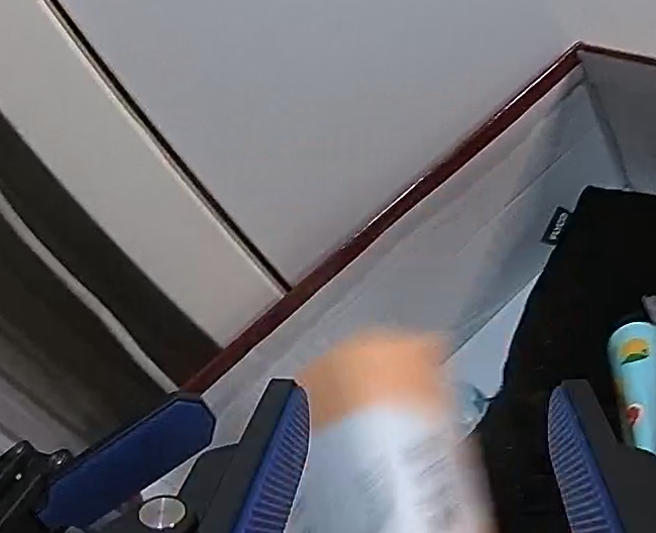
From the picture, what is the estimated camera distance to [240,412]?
0.29 metres

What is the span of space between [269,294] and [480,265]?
0.364ft

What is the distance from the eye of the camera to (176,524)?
0.256ft

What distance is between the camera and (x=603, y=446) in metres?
0.09

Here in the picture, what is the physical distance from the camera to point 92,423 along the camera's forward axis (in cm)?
44.3

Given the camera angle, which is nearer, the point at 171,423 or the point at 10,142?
the point at 171,423

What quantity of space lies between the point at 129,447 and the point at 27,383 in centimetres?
29.6

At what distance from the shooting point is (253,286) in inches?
11.09

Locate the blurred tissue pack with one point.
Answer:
(412,491)

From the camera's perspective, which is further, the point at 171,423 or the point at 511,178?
the point at 511,178

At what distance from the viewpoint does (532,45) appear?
11.27 inches

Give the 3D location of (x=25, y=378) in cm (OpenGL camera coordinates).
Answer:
(-22.0, -8.1, -40.8)

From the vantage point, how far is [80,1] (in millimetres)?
208

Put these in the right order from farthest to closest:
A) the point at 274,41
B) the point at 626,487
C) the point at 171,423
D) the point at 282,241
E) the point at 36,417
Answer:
the point at 36,417 → the point at 282,241 → the point at 274,41 → the point at 171,423 → the point at 626,487

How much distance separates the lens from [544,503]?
20.4 cm

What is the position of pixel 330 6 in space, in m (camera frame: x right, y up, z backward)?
(-0.001, 0.108, -0.245)

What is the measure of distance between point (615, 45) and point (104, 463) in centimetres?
31.7

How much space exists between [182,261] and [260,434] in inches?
6.72
